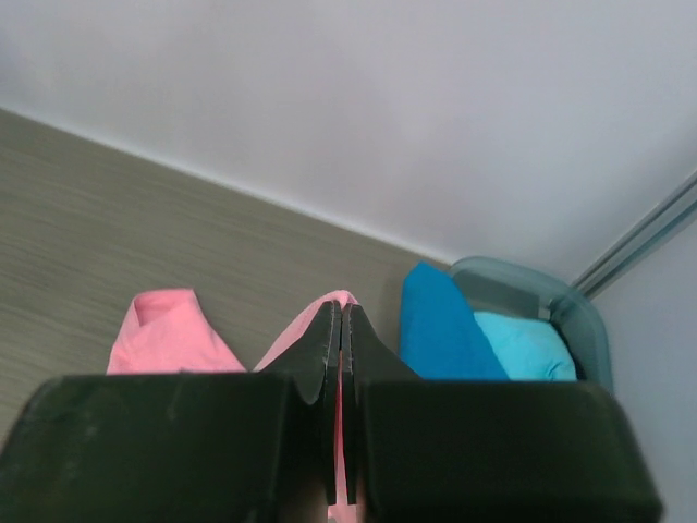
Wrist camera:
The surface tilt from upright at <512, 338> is 86 deg.
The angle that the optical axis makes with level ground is 54 deg.
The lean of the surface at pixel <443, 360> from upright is 78 deg.
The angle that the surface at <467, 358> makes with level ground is 31 deg.
